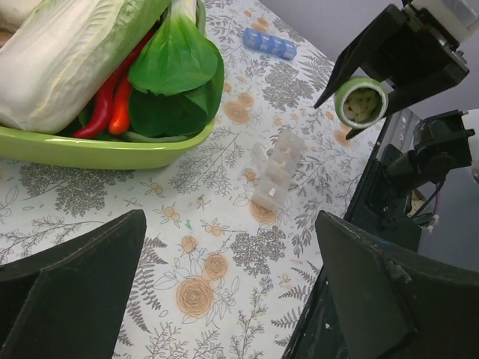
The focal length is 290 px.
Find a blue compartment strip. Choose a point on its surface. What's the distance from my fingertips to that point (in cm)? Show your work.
Where the fingertips would meet: pixel (230, 217), depth ≈ 14.9 cm
Blue compartment strip: pixel (269, 43), depth ≈ 58.9 cm
Forward = object depth − fingertip depth = 58.9 − 14.9 = 44.0 cm
Right of the fingertips ≈ 7.4 cm
Down from the fingertips ≈ -29.8 cm
Total distance = √(forward² + right² + down²) = √(44.0² + 7.4² + (-29.8)²) = 53.7 cm
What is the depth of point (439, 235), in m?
0.53
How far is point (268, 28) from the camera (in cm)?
65.8
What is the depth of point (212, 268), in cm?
32.8
